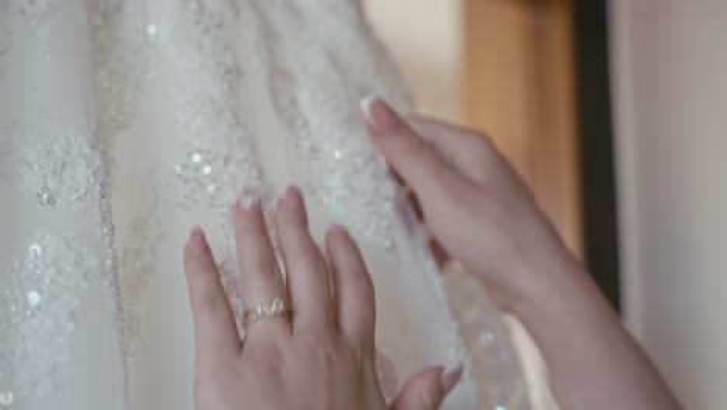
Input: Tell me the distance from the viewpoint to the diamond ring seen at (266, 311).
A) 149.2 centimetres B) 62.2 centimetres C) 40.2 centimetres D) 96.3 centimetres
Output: B) 62.2 centimetres
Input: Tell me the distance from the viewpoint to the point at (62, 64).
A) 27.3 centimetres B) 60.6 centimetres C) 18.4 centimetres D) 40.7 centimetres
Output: B) 60.6 centimetres
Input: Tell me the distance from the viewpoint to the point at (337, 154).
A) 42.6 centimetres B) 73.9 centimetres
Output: B) 73.9 centimetres
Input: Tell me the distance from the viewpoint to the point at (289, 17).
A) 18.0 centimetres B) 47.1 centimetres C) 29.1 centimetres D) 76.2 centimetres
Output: D) 76.2 centimetres
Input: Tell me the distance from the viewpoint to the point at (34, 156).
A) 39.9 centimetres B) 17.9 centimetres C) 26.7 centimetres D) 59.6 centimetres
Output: D) 59.6 centimetres
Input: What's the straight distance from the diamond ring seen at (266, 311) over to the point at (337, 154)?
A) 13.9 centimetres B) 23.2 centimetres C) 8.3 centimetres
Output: A) 13.9 centimetres
